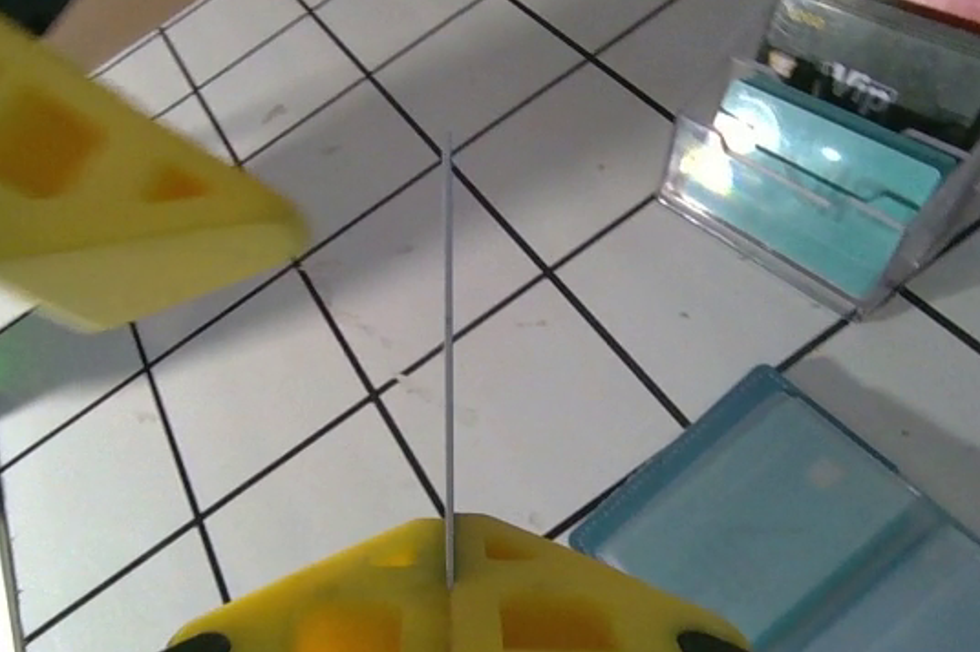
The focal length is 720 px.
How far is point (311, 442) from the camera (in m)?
0.336
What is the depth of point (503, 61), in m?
0.425
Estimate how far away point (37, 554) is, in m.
0.355
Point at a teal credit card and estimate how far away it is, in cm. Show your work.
Pixel: (816, 183)
Edge pixels: (716, 121), (904, 227)
Apparent size = sqrt((904 - 716)^2 + (227 - 121)^2) = 216 px
Physical size: about 8.4 cm
Depth = focal length * physical size / apparent size = 720 * 8.4 / 216 = 28.0 cm
